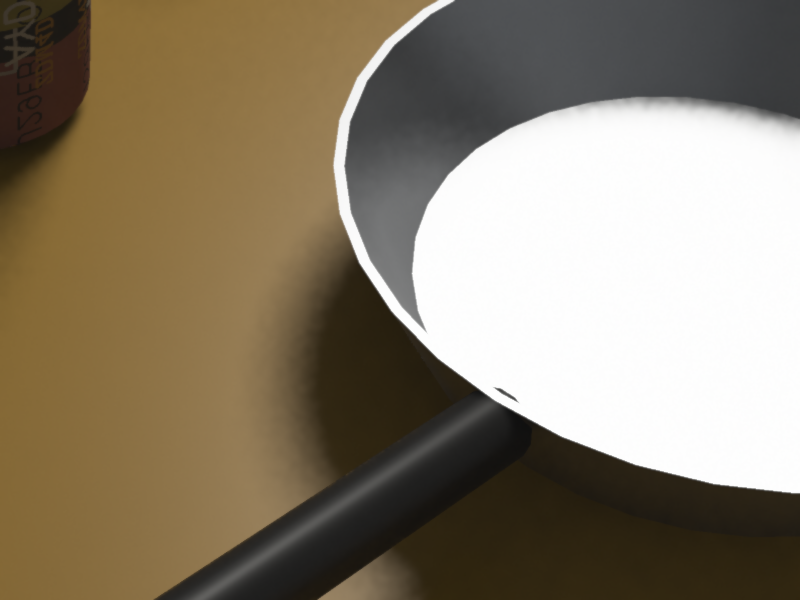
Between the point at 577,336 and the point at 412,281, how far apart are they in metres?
0.052

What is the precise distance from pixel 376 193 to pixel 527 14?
9.9 cm

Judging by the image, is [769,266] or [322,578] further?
[769,266]

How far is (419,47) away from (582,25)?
6.6 cm

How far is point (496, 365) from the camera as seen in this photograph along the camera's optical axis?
2.501 ft

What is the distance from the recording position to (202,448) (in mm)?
733

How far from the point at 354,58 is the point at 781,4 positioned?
0.464ft

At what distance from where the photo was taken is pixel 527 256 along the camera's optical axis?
0.798m

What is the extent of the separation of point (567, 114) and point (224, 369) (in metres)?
0.162

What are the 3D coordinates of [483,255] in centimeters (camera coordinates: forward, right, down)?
(79.7, 2.5, -1.4)

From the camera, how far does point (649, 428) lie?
750 mm

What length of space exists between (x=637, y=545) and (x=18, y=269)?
203mm

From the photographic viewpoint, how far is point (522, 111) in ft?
2.768

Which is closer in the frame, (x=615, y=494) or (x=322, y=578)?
(x=322, y=578)

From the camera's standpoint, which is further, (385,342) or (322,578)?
(385,342)

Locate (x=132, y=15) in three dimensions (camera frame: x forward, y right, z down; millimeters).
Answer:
(873, -89, -95)

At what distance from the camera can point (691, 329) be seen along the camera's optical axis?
0.781 meters

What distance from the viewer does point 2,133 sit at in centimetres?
80.5

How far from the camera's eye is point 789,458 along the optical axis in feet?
2.448

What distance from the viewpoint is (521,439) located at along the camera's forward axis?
69.5 centimetres

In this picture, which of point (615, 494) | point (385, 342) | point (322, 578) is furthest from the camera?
point (385, 342)

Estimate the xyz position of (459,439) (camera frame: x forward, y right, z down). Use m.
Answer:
(0.678, 0.015, 0.036)

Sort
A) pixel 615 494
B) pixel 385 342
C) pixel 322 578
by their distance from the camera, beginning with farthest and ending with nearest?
pixel 385 342 > pixel 615 494 > pixel 322 578
